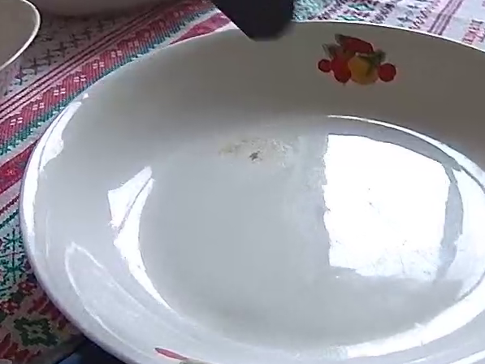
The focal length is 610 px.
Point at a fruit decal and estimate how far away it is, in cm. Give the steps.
Position in the image: (354, 59)
Endpoints: (326, 51), (394, 78)
Span in pixels = √((394 - 326)² + (78 - 51)²) = 73 px
True span ≈ 3.1 cm
Depth = focal length × true span / span in pixels = 610 × 3.1 / 73 = 25.9 cm
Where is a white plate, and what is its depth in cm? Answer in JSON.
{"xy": [259, 228], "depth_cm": 19.0}
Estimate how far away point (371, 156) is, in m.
0.22
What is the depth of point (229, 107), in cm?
23.6
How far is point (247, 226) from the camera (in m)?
0.19
